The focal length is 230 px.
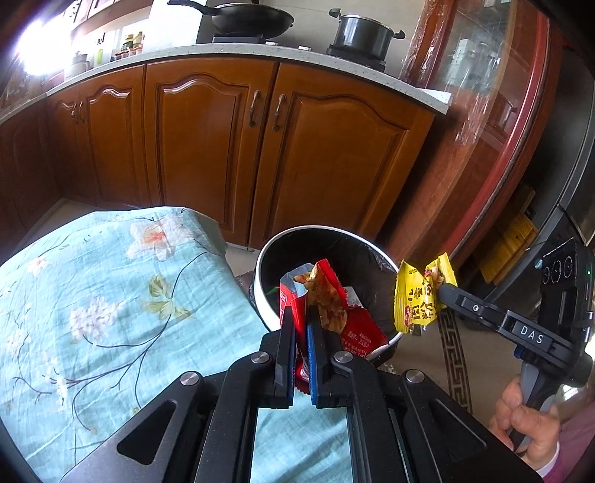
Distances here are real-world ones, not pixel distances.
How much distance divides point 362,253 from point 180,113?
24.75 inches

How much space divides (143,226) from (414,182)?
0.844 m

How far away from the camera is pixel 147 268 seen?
0.237 meters

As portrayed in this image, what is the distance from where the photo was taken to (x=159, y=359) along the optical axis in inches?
6.71

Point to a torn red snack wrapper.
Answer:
(357, 330)

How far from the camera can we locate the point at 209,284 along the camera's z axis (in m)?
0.246

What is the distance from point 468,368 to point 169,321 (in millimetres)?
1213

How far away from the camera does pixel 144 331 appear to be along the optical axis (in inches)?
7.25

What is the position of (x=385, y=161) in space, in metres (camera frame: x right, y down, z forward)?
(0.240, -0.262, 0.587)

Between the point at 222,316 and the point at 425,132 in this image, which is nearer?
the point at 222,316

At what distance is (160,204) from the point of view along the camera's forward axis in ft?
2.428

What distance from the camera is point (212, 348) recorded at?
194 mm

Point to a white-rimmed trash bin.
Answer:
[266,252]

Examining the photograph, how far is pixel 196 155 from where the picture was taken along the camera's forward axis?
61.2cm

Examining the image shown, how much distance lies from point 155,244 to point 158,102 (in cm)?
54.9

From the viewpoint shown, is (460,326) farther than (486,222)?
Yes

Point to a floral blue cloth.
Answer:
(93, 297)

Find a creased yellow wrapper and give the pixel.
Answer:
(412, 301)

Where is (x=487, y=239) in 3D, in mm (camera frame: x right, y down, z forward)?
(899, -73, 852)

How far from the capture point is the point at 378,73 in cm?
40.6

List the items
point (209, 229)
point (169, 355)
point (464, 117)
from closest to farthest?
point (169, 355), point (209, 229), point (464, 117)
